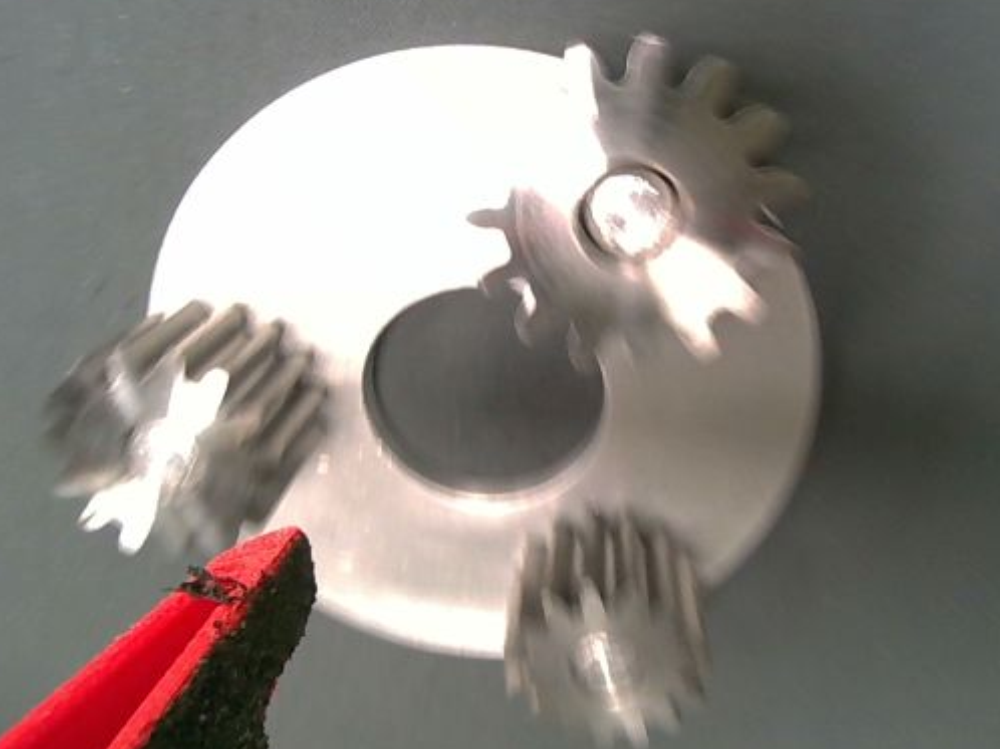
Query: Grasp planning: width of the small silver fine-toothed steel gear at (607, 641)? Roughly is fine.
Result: 0.04 m.
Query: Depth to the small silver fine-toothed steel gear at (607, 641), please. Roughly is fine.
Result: 0.15 m.
